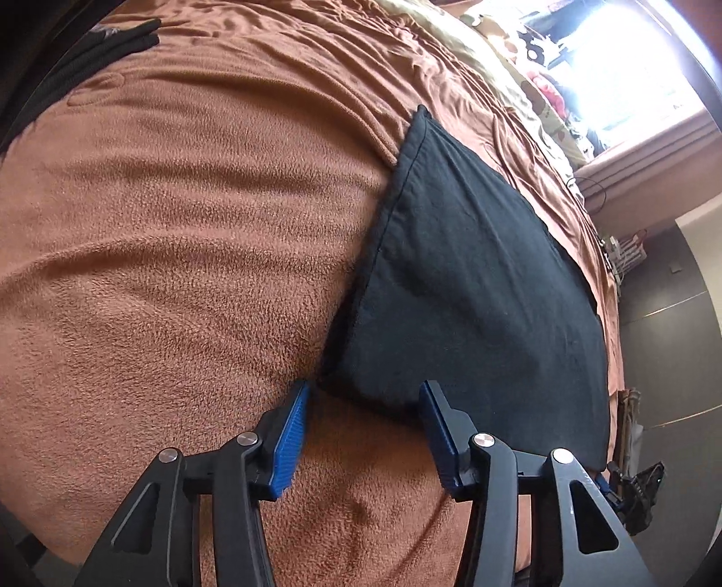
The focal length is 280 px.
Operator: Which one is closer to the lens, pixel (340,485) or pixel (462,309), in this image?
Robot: pixel (340,485)
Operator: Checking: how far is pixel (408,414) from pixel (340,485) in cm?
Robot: 4.6 cm
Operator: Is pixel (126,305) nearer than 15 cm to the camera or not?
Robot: yes
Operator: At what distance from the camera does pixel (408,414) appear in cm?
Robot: 12.3 cm
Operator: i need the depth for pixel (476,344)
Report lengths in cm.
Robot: 16.4 cm
